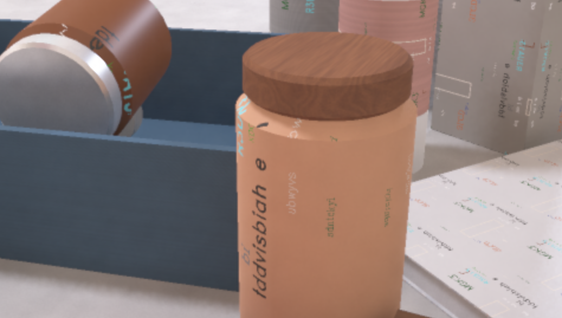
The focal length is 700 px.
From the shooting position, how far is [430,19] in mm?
420

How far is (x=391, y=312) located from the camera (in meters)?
0.273

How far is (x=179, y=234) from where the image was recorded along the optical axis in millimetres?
336

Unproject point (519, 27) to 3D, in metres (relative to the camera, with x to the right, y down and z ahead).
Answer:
(0.152, -0.084, 0.452)

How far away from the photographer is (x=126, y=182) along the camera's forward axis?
330 millimetres

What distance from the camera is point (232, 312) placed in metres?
0.329

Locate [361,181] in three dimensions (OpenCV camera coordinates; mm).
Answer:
(27, 7, 237)

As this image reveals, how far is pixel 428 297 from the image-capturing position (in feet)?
1.118

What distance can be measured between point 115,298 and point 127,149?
0.073m

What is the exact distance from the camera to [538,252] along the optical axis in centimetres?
35.1

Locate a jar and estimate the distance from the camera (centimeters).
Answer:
[83,63], 34.4 centimeters

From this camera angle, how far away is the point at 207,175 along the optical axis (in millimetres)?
319
